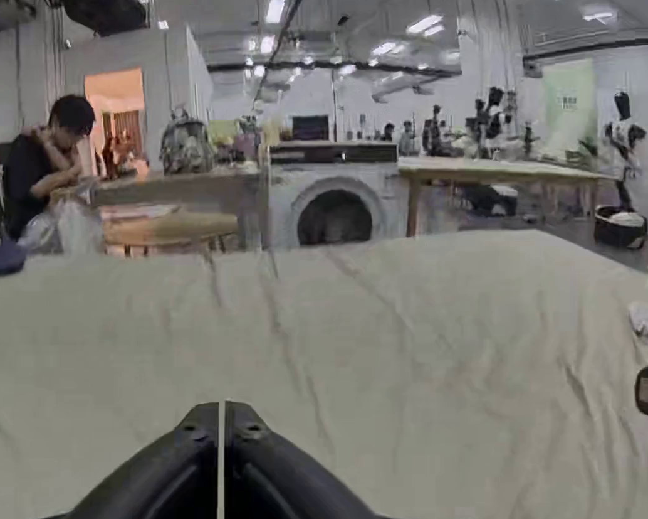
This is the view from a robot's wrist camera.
Depth reading at the surface at [213, 352]? Tell me briefly.

Close to 0.49 m.

Please give distance of the surface at [408, 117] from the surface at [180, 105]. Tell me briefly.

About 5.27 m apart.

What is the Euclidean distance between the surface at [49, 208] and the surface at [261, 104]? Tell me briefly.

7.44 m or so.

Give me the depth of the surface at [67, 123]. Tell me briefly.

Close to 1.21 m.

Tell me the distance from the viewpoint to the surface at [261, 104]. Tell me briefly.

Approximately 7.87 m.

please estimate depth for the surface at [180, 105]
Tell me briefly.

5.48 m from the camera.

If I'm looking through this camera, how far away is the surface at [121, 362]? Tell me briefly.

Close to 0.43 m.

